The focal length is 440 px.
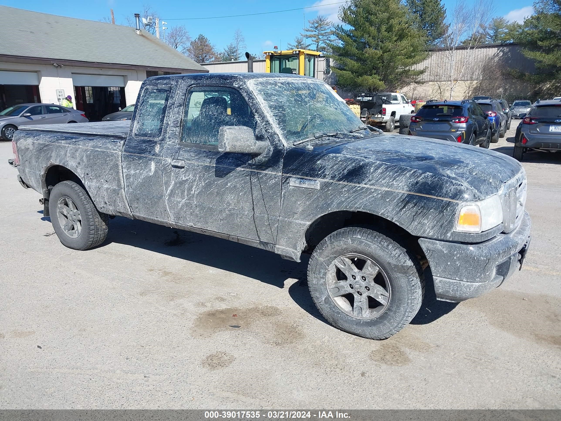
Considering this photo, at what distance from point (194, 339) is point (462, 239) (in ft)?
7.15

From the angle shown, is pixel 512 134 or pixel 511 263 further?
pixel 512 134

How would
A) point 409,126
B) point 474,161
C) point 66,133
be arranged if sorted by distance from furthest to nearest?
1. point 409,126
2. point 66,133
3. point 474,161

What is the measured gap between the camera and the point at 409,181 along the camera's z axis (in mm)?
3105

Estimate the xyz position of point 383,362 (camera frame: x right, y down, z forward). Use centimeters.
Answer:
(75, 112, 324)

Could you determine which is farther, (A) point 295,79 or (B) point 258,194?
(A) point 295,79

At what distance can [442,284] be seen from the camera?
3.11 m

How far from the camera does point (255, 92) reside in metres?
3.92

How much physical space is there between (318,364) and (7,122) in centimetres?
1976

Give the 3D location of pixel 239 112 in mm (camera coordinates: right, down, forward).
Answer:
(-372, -883, 3984)

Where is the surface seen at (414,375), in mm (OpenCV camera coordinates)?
(936, 1151, 3086)

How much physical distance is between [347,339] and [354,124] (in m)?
2.16

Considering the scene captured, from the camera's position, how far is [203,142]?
4.16 meters

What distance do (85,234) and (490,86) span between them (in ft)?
146

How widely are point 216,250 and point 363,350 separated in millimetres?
2716

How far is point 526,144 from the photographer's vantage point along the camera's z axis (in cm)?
1149

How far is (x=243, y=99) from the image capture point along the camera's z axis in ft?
13.0

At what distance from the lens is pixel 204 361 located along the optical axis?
3275 millimetres

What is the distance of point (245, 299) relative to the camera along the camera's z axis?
167 inches

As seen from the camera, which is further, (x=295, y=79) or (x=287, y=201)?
(x=295, y=79)

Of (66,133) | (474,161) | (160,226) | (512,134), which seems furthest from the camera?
(512,134)

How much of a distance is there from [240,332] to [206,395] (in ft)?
2.65

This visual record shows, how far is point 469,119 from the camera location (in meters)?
12.2
